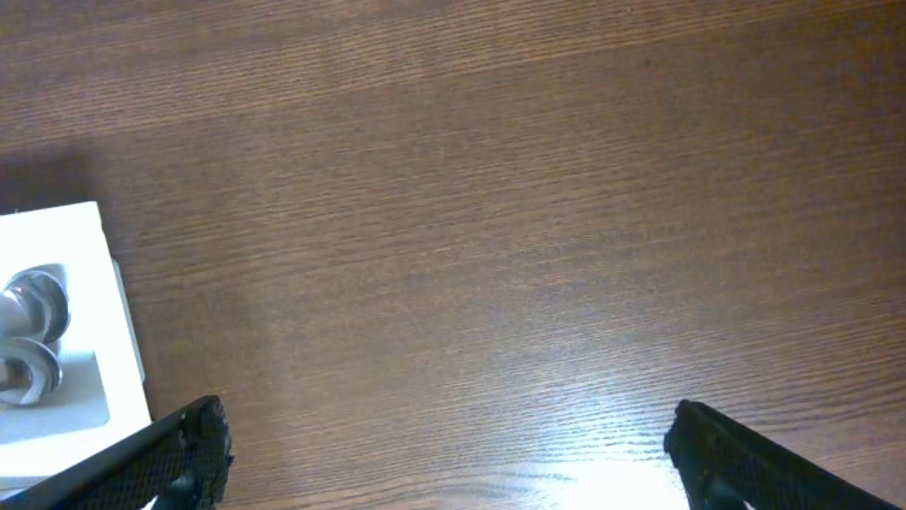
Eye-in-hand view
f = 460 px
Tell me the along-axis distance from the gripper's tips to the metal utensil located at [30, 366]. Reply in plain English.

Along the tool axis, the metal utensil located at [30, 366] sits beyond the tool tip by 13 cm.

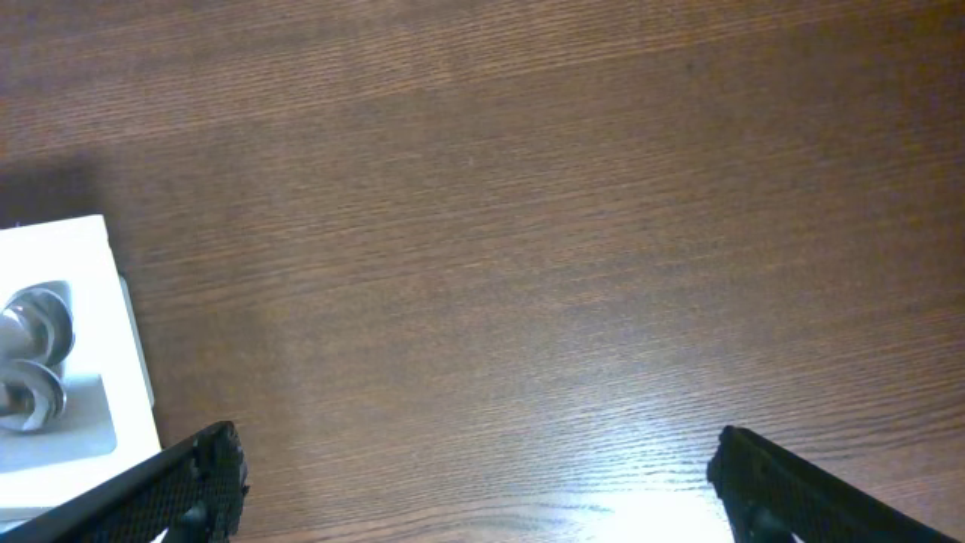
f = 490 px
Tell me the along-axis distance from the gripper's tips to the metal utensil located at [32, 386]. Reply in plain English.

Along the tool axis, the metal utensil located at [32, 386] sits beyond the tool tip by 13 cm.

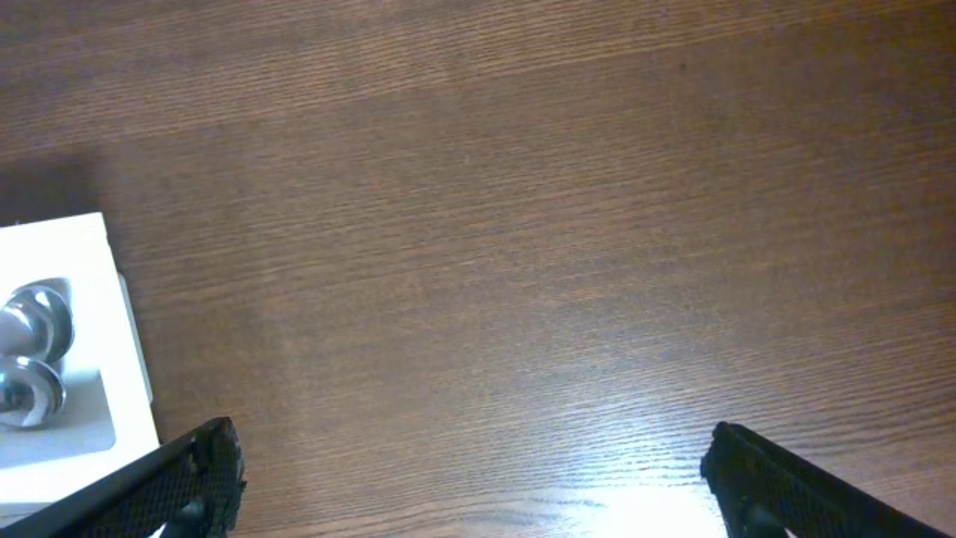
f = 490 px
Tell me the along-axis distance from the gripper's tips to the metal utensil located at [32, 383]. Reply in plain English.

Along the tool axis, the metal utensil located at [32, 383] sits beyond the tool tip by 13 cm.

